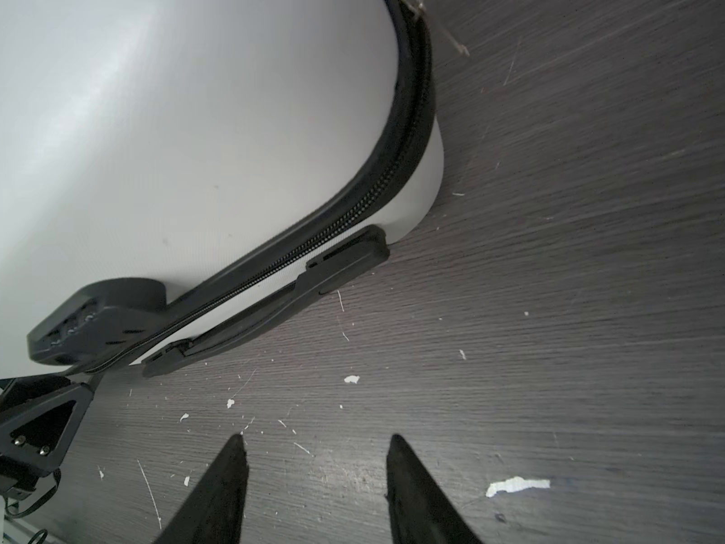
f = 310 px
<question>between the surface at (15, 96) and the carry handle at (278, 302) which is further from camera
A. the carry handle at (278, 302) B. the surface at (15, 96)</question>
<answer>A</answer>
<question>Looking at this photo, is the surface at (570, 159) farther from the camera than the surface at (357, 51)?
A. Yes B. No</question>
<answer>A</answer>
<question>Can you tell if the surface at (64, 204) is more than 200 mm away from the camera?
A. No B. Yes</question>
<answer>A</answer>
<question>How far apart are the surface at (639, 414) and the carry handle at (278, 302) in real space, point to point?
A. 189 mm B. 340 mm</question>
<answer>A</answer>
<question>From where this photo was taken, how far away is the surface at (666, 526)?
A. 163 mm B. 79 mm</question>
<answer>A</answer>
<question>How far apart, point to point, are the surface at (35, 168) and the surface at (357, 51)?
A. 167 mm B. 85 mm C. 22 mm D. 43 mm</question>
<answer>B</answer>
